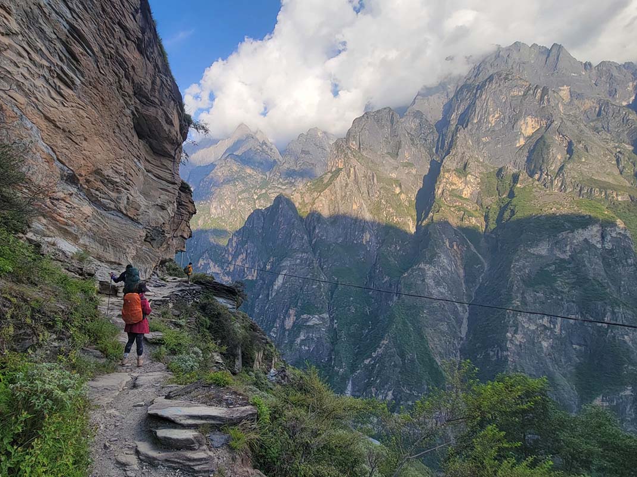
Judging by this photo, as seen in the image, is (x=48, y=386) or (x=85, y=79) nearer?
(x=48, y=386)

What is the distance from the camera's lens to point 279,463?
230 inches

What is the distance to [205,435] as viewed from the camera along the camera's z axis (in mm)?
4986

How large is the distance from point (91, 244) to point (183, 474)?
13.5m

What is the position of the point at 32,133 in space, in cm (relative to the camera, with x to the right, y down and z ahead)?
(-1086, -397, 1155)

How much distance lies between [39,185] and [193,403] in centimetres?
1115

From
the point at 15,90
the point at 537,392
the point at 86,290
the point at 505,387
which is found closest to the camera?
the point at 86,290

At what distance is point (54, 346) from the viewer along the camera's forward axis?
225 inches

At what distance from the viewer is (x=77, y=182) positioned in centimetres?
1435

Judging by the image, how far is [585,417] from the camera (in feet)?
95.0

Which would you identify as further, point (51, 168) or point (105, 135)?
point (105, 135)

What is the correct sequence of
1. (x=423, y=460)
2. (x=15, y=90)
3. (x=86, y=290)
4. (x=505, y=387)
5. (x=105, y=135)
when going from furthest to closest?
(x=423, y=460) → (x=105, y=135) → (x=505, y=387) → (x=15, y=90) → (x=86, y=290)

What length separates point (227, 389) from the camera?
21.7ft

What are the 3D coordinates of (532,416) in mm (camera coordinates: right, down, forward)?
(18085, 15147, 27145)

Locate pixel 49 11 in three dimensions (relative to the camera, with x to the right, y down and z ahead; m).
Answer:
(-11.48, -9.69, 12.98)

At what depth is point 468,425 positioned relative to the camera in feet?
39.7

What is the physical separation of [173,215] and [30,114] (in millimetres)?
13028

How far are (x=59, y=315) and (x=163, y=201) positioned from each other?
17.1 metres

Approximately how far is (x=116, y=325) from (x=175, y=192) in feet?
51.1

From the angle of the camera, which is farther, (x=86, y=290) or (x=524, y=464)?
(x=524, y=464)

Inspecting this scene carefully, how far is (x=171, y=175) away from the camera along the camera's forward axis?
75.3 ft

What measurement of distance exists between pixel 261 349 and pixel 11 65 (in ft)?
62.3

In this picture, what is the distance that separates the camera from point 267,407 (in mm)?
6598
